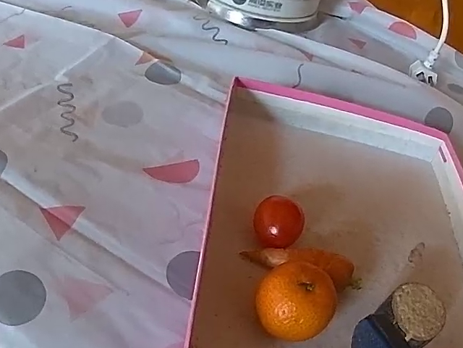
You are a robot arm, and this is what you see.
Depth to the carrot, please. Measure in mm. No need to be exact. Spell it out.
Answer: Two hundred twenty-four millimetres
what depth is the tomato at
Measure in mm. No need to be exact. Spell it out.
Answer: Two hundred forty-one millimetres
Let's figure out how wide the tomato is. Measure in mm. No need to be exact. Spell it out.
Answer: Twenty-nine millimetres
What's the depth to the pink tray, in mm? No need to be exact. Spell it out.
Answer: Three hundred five millimetres
